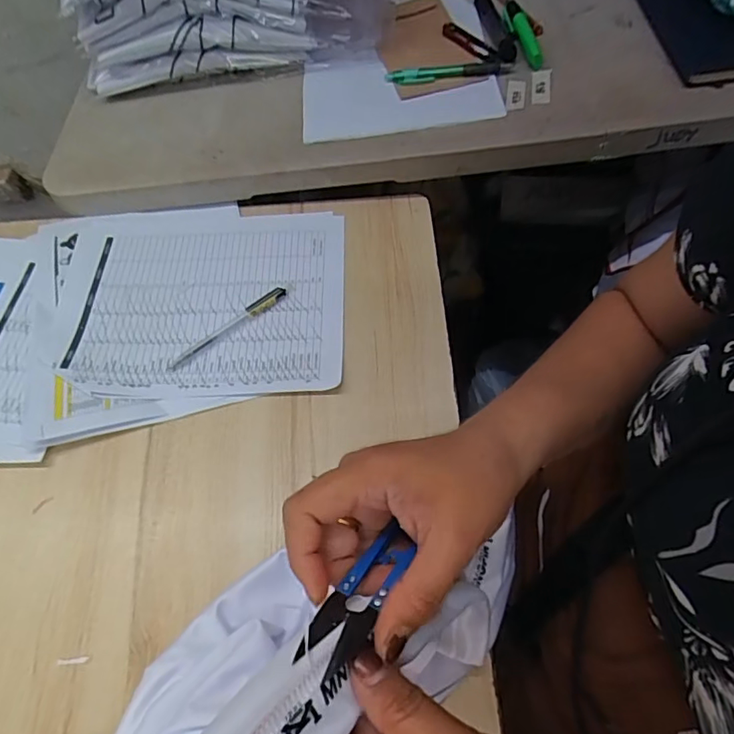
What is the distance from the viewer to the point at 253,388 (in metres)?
0.47

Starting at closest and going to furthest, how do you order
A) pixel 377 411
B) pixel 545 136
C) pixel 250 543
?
pixel 250 543 < pixel 377 411 < pixel 545 136

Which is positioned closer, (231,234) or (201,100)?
(231,234)

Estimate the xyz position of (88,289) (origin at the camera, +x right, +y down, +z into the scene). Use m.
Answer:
(-0.283, -0.079, 0.523)

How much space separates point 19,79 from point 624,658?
1392mm

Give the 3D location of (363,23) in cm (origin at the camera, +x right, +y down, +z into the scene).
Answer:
(-0.3, -39.7, 59.4)

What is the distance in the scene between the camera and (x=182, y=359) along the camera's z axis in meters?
0.48

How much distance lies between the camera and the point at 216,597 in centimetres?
38.1

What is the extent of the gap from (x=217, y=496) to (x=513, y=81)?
20.69 inches

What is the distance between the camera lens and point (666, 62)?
547 millimetres

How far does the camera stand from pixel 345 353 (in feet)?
1.58

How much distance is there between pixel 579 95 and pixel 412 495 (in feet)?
1.67

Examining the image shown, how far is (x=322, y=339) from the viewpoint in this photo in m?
0.49

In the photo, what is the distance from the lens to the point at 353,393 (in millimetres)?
461

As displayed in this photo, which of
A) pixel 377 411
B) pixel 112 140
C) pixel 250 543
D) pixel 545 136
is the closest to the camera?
pixel 250 543

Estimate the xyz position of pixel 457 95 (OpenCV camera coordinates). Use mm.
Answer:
(105, -313, 593)

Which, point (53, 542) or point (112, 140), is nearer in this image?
point (53, 542)

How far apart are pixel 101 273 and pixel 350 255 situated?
261 mm

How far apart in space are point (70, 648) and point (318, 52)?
647 mm

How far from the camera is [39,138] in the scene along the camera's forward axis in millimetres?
1195

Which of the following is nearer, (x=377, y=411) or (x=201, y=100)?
(x=377, y=411)

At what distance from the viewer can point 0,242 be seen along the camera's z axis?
559mm

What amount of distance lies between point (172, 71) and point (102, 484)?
491 mm
